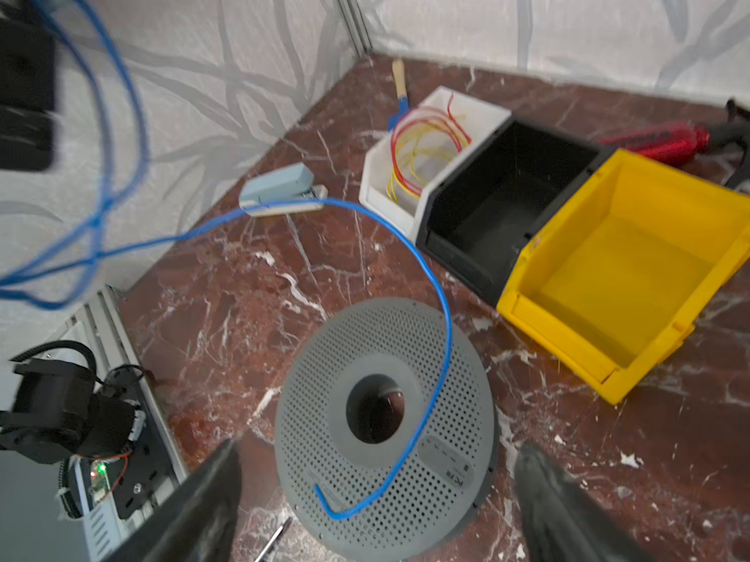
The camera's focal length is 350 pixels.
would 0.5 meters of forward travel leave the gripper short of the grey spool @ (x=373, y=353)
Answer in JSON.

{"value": false}

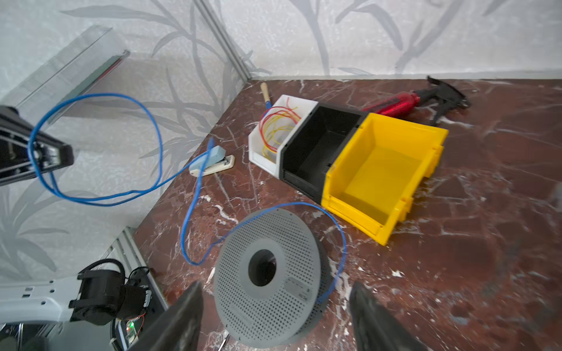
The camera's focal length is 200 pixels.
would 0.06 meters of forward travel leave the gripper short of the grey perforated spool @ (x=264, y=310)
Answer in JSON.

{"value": true}

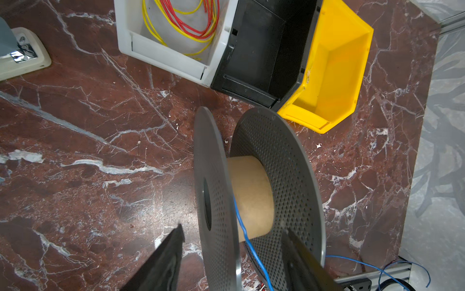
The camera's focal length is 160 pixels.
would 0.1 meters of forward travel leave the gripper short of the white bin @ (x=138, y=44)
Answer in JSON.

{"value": true}

